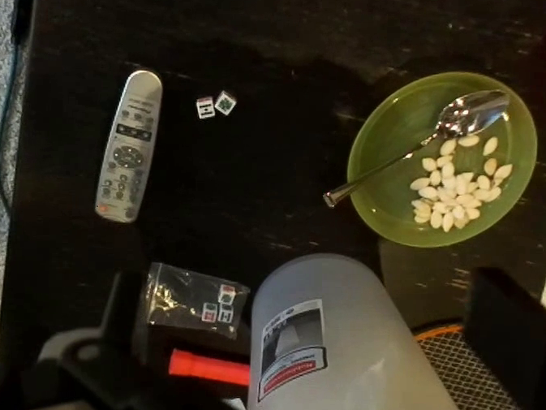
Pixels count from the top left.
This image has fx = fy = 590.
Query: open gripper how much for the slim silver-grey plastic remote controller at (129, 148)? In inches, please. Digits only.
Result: 1.9
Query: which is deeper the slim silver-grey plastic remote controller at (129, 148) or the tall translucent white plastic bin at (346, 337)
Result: slim silver-grey plastic remote controller
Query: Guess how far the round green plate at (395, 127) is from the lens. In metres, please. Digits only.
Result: 0.600
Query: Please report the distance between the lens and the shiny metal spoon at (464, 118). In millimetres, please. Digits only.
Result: 580
